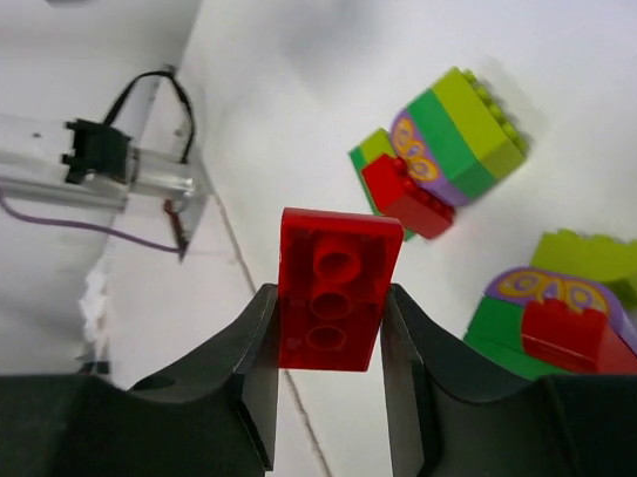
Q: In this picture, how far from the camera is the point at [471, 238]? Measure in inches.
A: 10.9
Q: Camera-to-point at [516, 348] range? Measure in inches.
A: 7.7
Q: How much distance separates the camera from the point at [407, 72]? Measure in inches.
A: 13.4
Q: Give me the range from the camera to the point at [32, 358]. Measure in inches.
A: 52.5
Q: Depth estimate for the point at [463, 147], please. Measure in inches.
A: 9.7
